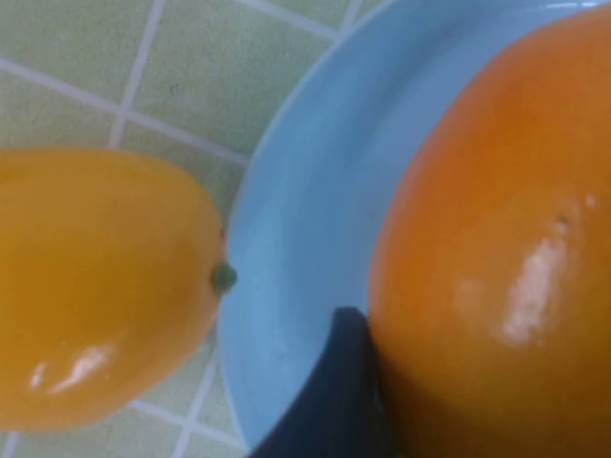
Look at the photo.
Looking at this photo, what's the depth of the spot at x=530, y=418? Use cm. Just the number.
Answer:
7.8
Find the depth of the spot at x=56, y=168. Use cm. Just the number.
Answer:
15.1
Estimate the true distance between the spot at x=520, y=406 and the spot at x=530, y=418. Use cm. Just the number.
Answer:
0.2
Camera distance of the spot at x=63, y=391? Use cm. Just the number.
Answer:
14.1
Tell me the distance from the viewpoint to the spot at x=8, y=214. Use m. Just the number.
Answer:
0.140
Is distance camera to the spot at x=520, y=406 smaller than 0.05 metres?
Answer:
no
